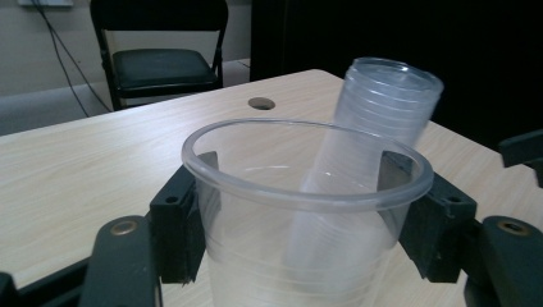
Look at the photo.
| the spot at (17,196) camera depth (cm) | 27.8 |
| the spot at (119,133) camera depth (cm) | 38.0 |
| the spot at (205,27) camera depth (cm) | 102.5 |
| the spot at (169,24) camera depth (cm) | 96.3 |
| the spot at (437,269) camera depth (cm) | 7.5 |
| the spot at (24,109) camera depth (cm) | 117.8 |
